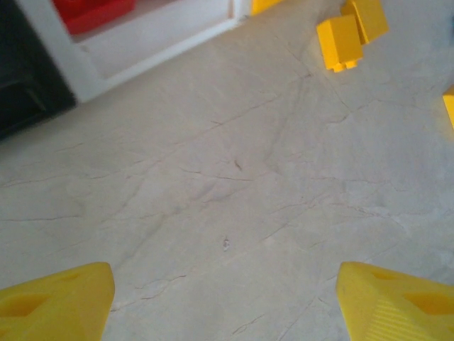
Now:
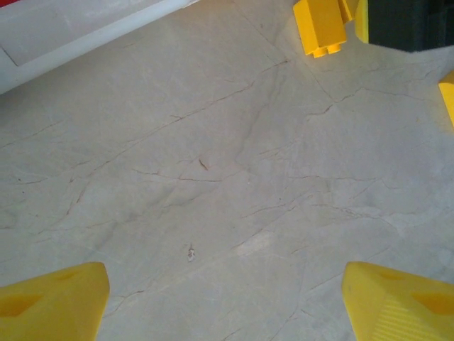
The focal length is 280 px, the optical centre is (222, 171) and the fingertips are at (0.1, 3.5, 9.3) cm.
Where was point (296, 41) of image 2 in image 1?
[318, 57]
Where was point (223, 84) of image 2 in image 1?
[256, 95]
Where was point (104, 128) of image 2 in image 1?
[157, 131]
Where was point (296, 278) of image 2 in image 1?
[314, 269]
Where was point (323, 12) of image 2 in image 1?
[343, 32]
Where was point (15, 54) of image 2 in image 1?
[103, 69]
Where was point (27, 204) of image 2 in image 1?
[92, 196]
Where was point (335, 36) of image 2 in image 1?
[352, 53]
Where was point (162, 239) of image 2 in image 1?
[202, 230]
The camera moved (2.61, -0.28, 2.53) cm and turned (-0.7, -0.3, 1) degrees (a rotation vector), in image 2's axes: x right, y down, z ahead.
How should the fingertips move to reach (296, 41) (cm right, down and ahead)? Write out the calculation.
Same point in image 1: (318, 57)
Lens distortion: small
Corrected for the turn = (318, 57) rotated by (0.7, 0.3, -1) degrees = (318, 51)
Disparity in x = 318 - 296 = 22 px
Pixels from centre = 318 - 222 = 96 px
Depth = (focal length * move right - pixels from centre * move ahead) / disparity = (280 * 2.61 - 96 * 2.53) / 22 = (730.8 - 242.88) / 22 = 487.92 / 22 = 22.2 cm
Right of the camera = (x - centre x) * depth / focal length = (296 - 222) * 22.2 / 280 = 5.9 cm
Down from the camera = (y - centre y) * depth / focal length = (41 - 171) * 22.2 / 280 = -10.3 cm
From the fingertips = (right, down, depth) - fingertips = (5.9, -10.3, 22.2) - (0.1, 3.5, 9.3) = (5.8, -13.8, 12.9) cm
If I closed now, would that point be between the fingertips? no
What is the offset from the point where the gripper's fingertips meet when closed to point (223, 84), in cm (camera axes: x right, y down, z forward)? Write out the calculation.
Same point in image 1: (256, 95)
Lens distortion: small
Corrected for the turn = (256, 95) rotated by (0.7, 0.3, -1) degrees = (256, 91)
Disparity in x = 256 - 223 = 33 px
Pixels from centre = 256 - 222 = 34 px
Depth = (focal length * move right - pixels from centre * move ahead) / disparity = (280 * 2.61 - 34 * 2.53) / 33 = (730.8 - 86.02) / 33 = 644.78 / 33 = 19.5 cm
Right of the camera = (x - centre x) * depth / focal length = (223 - 222) * 19.5 / 280 = 0.1 cm
Down from the camera = (y - centre y) * depth / focal length = (84 - 171) * 19.5 / 280 = -6.1 cm
From the fingertips = (right, down, depth) - fingertips = (0.1, -6.1, 19.5) - (0.1, 3.5, 9.3) = (0.0, -9.6, 10.2) cm
If I closed now, would that point be between the fingertips? no
